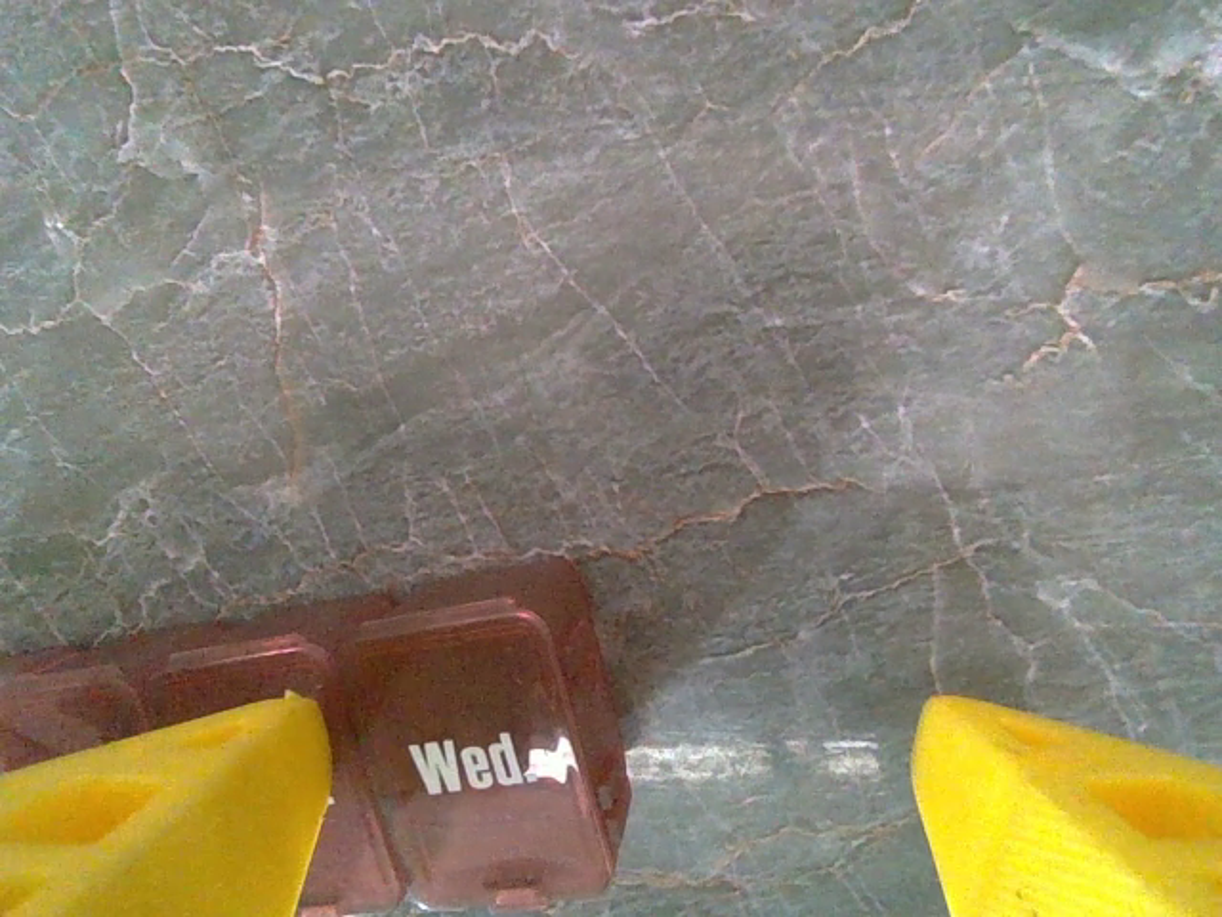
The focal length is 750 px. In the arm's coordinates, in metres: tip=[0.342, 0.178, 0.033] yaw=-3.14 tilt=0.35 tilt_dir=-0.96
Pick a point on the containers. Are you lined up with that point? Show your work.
Containers: pixel (478, 755)
Where the gripper would land: (630, 711)
Error right in the picture ≈ -0.017 m
Error up in the picture ≈ -0.002 m
Picture right, in the arm's axes = (cos(yaw), sin(yaw)) = (cos(-3.14), sin(-3.14)) = (-1.000, -0.002)
Picture up, in the arm's axes = (-sin(yaw), cos(yaw)) = (0.002, -1.000)
Move = error right · picture right + error up · picture up = -0.017 · (-1.000, -0.002) + (-0.002) · (0.002, -1.000) = (0.017, 0.002) m
New position = tip + move = (0.342, 0.178) + (0.017, 0.002) = (0.359, 0.180) m
Distance to move = √(0.017² + 0.002²) = 0.017 m
Lined up (within 0.02 m)? 0.017 < 0.02, so yes
